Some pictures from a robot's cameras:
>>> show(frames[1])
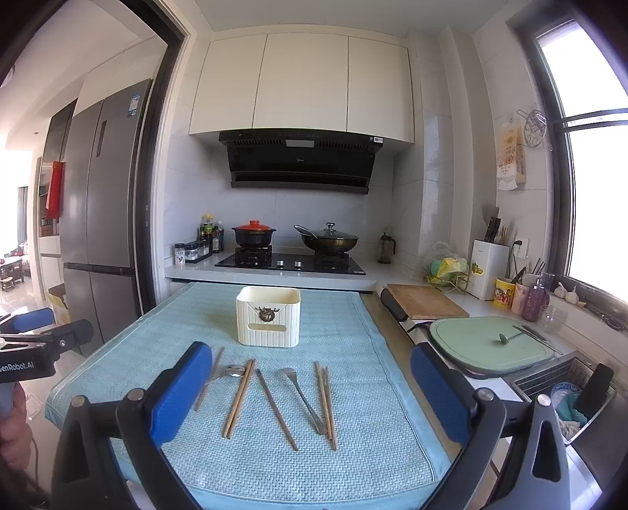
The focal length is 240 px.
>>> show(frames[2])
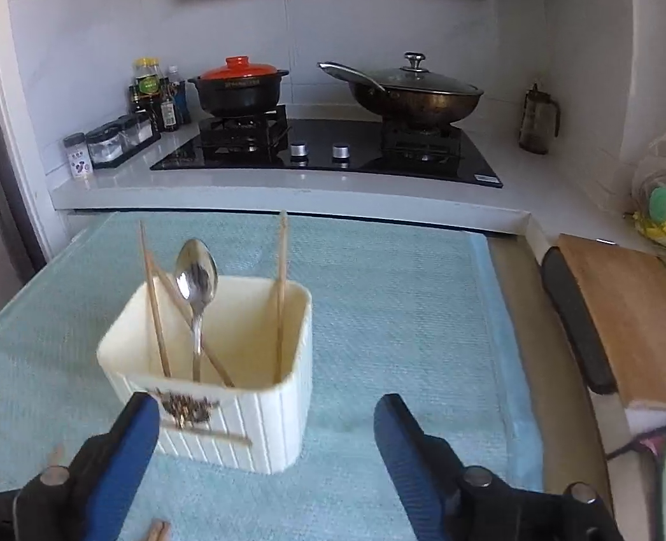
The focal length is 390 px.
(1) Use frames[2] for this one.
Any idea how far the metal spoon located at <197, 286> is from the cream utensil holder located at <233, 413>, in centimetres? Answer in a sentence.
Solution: The estimated distance from the cream utensil holder located at <233, 413> to the metal spoon located at <197, 286> is 12.8 centimetres.
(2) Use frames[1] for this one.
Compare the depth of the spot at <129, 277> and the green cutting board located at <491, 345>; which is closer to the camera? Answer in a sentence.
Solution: Between the spot at <129, 277> and the green cutting board located at <491, 345>, the one more in the foreground is the green cutting board located at <491, 345>.
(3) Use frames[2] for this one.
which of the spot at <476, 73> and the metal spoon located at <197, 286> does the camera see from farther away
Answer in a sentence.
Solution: Checking the spot at <476, 73> against the metal spoon located at <197, 286>, the farther from the camera turns out to be the spot at <476, 73>.
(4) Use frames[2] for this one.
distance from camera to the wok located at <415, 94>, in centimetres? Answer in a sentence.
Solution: The distance from the camera to the wok located at <415, 94> is 72.3 centimetres.
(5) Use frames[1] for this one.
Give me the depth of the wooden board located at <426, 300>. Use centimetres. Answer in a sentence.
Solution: The depth of the wooden board located at <426, 300> is 77.0 centimetres.
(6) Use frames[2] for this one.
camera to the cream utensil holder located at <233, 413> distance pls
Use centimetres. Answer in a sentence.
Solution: The distance from the camera to the cream utensil holder located at <233, 413> is 25.9 centimetres.
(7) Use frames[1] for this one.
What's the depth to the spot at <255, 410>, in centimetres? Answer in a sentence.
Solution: The range from the camera to the spot at <255, 410> is 37.7 centimetres.
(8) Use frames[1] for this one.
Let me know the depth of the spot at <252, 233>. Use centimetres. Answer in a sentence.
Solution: The estimated depth of the spot at <252, 233> from the camera is 125.1 centimetres.
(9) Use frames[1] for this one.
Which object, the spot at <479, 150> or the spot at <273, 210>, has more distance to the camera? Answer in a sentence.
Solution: Between the spot at <273, 210> and the spot at <479, 150>, the one that lies farther from the camera is the spot at <273, 210>.
